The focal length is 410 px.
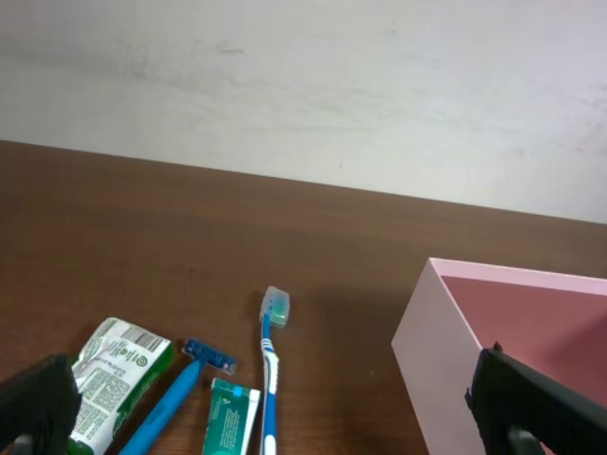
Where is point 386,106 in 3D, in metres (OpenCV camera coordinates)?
(0.117, -0.171, 0.591)

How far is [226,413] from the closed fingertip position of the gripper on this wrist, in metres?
0.19

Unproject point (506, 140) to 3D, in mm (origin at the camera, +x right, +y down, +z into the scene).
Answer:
(304, -130, 634)

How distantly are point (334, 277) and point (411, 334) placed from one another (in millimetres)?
119

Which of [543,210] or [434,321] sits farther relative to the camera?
[543,210]

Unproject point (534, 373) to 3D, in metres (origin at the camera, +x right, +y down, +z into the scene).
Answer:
(0.044, 0.028, 0.081)

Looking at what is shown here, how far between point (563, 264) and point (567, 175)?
0.614 feet

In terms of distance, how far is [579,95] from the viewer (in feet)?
1.99

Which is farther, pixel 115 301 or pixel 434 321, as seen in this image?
pixel 115 301

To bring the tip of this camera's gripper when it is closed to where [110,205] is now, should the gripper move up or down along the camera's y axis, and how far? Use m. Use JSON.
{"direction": "up", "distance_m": 0.060}

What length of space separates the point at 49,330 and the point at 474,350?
298mm

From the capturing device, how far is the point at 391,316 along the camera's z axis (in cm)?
39.6

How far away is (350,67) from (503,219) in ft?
1.11

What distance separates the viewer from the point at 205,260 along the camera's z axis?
0.41 metres

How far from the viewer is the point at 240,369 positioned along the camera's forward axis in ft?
1.00

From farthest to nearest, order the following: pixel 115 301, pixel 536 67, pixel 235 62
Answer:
pixel 536 67, pixel 235 62, pixel 115 301

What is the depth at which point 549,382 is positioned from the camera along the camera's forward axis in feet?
0.26

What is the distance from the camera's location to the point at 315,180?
64.3cm

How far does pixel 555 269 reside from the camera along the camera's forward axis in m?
0.55

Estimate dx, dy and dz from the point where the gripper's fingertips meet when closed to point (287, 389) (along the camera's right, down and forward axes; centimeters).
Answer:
(-0.5, 8.4, 20.3)

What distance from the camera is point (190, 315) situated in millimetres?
342

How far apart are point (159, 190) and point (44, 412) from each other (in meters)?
0.47

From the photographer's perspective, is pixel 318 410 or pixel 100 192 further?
pixel 100 192

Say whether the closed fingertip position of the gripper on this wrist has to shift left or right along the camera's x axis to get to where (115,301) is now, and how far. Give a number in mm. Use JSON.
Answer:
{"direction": "left", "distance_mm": 152}

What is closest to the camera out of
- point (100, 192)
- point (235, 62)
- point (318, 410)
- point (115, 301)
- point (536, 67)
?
point (318, 410)

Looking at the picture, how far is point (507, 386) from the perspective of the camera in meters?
0.08

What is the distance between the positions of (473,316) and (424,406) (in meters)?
0.09
